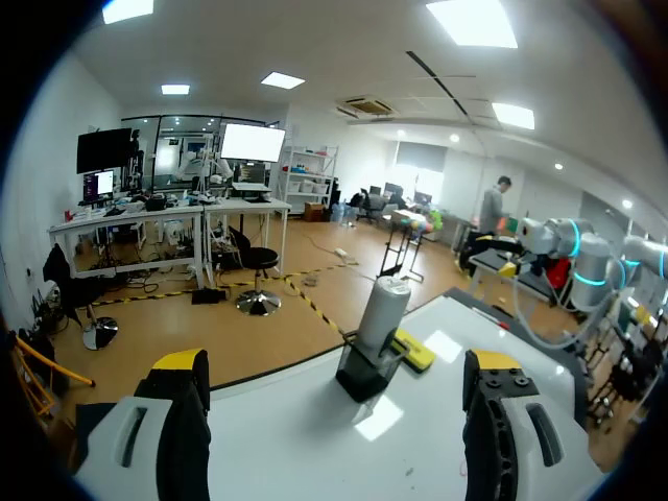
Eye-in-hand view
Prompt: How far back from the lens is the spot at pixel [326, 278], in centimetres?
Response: Looks like 239.1 cm.

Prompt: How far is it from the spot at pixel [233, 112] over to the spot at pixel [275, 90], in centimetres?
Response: I'd say 168.8 cm.

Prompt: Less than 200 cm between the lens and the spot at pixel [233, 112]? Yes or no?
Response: no

